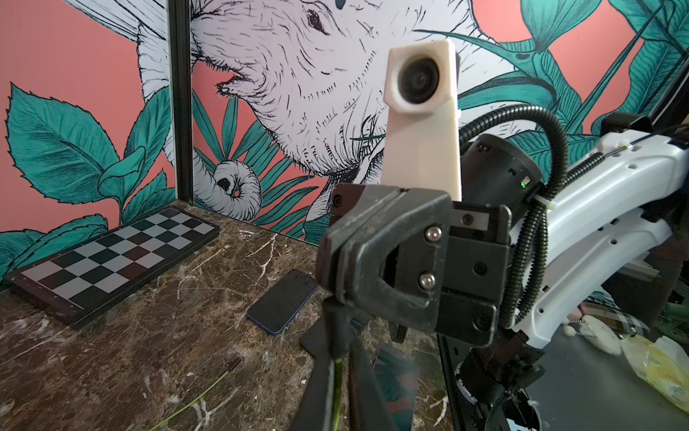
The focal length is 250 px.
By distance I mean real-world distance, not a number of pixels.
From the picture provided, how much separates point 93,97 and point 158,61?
0.171m

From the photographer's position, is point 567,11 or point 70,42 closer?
point 70,42

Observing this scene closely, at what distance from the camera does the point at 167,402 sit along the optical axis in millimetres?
316

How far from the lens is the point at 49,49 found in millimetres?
383

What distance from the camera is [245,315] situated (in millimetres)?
448

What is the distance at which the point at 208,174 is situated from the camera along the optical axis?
0.730 meters

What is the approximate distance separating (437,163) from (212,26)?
68.5 cm

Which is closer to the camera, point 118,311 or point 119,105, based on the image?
point 118,311

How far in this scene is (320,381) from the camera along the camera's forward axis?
74 millimetres

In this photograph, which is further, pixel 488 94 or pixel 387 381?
pixel 488 94

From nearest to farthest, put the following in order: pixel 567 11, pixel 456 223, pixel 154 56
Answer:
pixel 456 223, pixel 567 11, pixel 154 56

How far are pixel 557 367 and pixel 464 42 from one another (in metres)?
0.633

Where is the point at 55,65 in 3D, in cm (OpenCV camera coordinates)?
(-47.4, -23.1, 39.6)

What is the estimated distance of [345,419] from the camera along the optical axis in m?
0.351

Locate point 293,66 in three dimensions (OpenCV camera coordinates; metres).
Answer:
(-0.119, -0.325, 0.575)

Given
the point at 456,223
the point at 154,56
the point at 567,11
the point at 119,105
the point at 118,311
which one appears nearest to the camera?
the point at 456,223

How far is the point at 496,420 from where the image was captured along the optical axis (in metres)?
0.393

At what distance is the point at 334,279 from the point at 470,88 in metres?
0.579

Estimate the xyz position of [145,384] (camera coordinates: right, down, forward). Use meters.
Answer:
(-0.258, 0.205, 0.326)

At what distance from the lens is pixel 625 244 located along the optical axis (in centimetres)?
28.8

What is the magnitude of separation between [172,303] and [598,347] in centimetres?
89.5

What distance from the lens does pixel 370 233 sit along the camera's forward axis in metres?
0.080

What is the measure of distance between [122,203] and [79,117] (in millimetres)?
195
